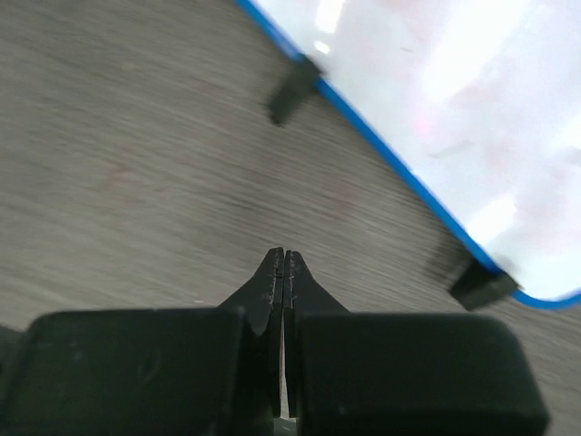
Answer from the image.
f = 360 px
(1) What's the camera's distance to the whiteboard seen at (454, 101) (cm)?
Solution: 16.3
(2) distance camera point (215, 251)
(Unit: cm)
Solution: 21.7
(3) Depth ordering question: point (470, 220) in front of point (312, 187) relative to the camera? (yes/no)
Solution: Yes.
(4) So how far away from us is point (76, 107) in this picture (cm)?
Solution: 20.2
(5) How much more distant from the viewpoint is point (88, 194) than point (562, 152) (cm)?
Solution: 4.4
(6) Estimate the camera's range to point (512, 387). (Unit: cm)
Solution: 3.1
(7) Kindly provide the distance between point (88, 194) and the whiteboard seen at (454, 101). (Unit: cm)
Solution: 20.5
